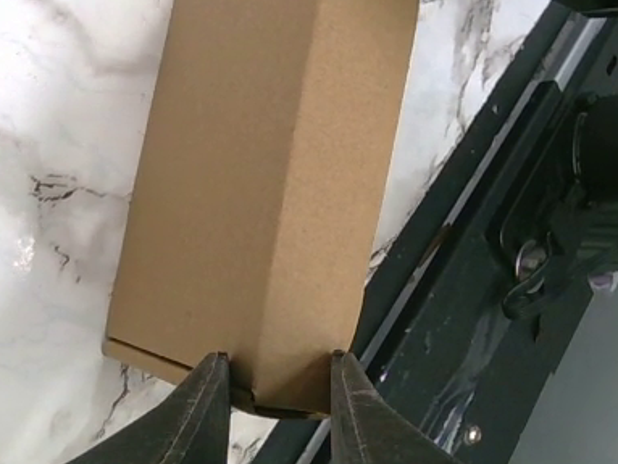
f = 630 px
hey which is further back, the spot at (191, 150) or the spot at (328, 57)
The spot at (191, 150).
the depth at the spot at (225, 33)?
17.8 centimeters.
What's the camera's distance to the spot at (42, 74)?
18.6 centimeters.
Which is closer: the spot at (420, 128), the spot at (284, 279)?
The spot at (284, 279).
Could you estimate how far the spot at (470, 221) is from the camera?
32.6 centimeters.
